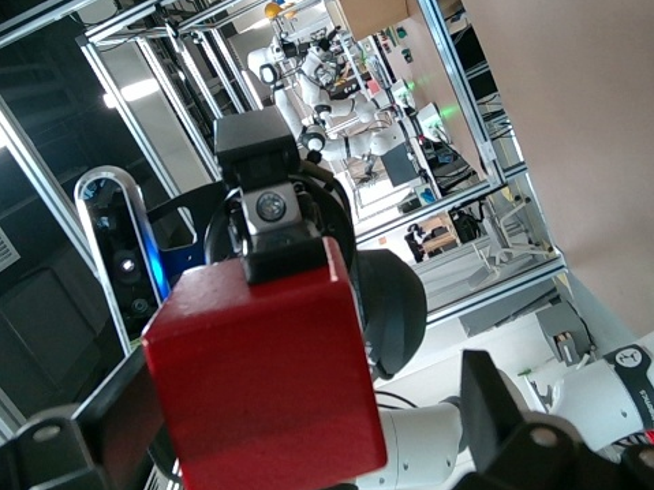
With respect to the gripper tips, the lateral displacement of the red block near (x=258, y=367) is 1 cm to the left.
